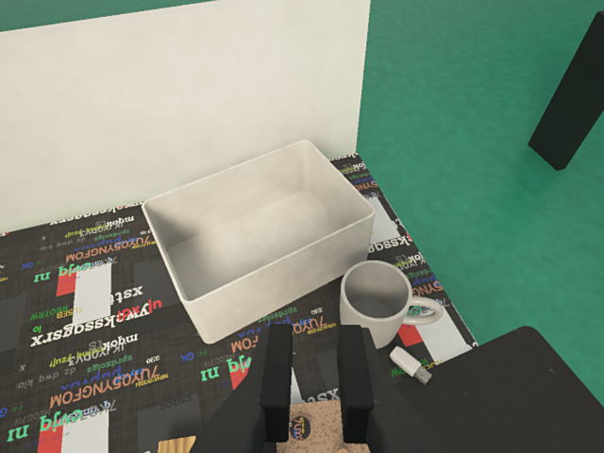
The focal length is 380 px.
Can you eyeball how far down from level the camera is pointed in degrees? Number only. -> 50
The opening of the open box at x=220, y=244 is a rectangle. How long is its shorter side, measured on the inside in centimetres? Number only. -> 16.5
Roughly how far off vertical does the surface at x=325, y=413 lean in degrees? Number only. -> 90
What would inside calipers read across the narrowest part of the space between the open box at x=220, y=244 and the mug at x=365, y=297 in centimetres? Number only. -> 3.6
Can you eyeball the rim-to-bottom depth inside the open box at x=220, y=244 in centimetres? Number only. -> 9.7
